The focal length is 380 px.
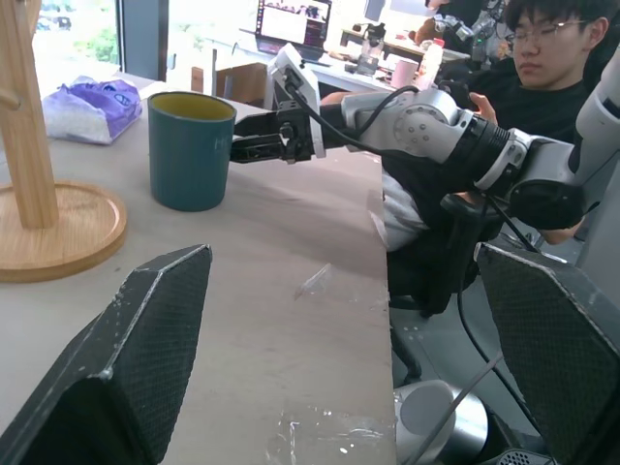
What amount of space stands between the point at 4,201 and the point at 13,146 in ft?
0.23

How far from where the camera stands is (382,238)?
0.40 m

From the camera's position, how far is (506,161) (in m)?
0.34

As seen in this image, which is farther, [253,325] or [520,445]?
[520,445]

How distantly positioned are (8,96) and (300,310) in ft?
0.79

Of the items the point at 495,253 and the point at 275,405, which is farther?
the point at 275,405

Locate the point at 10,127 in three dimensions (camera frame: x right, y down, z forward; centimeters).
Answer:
(-20.3, -7.2, 25.4)

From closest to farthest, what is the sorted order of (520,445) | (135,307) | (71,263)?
(135,307) → (71,263) → (520,445)

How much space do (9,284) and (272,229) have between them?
0.21 m

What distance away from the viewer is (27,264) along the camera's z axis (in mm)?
256

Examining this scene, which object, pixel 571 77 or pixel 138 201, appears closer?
pixel 138 201

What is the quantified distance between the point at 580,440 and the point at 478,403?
364 mm

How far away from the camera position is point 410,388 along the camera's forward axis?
0.41 metres

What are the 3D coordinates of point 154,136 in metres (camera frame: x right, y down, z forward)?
(-0.138, -0.087, 0.337)

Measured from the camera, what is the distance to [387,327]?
29.6 centimetres

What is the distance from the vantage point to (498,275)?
0.09m

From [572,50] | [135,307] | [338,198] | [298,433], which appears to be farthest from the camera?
[572,50]

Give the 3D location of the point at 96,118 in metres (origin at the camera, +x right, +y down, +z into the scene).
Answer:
(-0.242, -0.131, 0.426)

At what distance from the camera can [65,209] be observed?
12.43 inches

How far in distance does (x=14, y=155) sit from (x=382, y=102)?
30.4cm

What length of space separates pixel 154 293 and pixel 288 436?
0.565 ft

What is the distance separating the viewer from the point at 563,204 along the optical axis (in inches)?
12.55

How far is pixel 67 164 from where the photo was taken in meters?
0.39
